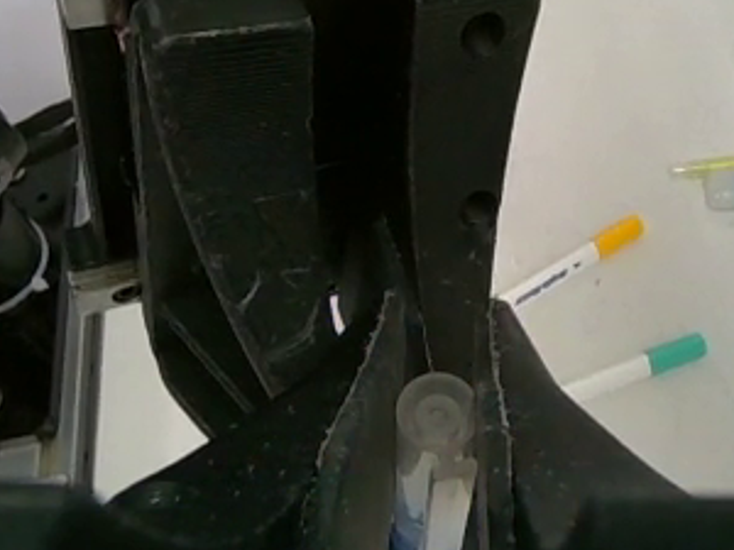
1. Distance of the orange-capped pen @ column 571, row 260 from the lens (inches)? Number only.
20
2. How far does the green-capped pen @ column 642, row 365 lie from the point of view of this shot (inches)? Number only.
18
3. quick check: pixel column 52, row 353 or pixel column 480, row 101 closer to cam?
pixel column 480, row 101
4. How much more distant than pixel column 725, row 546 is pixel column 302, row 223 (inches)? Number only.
5
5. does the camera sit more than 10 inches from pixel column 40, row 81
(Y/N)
Y
